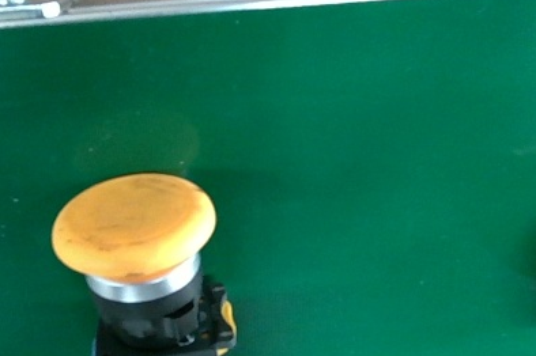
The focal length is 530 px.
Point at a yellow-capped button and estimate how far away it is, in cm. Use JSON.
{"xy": [131, 226], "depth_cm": 12.5}
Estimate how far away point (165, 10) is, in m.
0.126
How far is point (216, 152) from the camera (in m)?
0.139
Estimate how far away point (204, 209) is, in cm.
12.9
